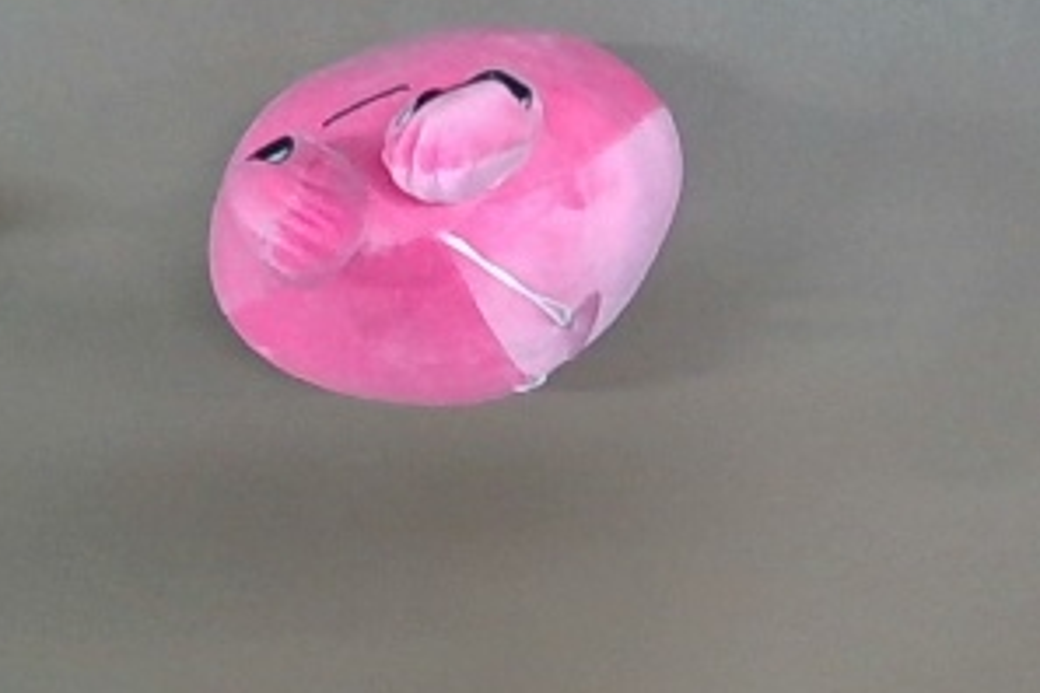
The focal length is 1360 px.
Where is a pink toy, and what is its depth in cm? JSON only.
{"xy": [442, 211], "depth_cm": 46.1}
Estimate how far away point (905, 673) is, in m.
0.653
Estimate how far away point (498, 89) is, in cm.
43.5
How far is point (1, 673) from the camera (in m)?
0.658
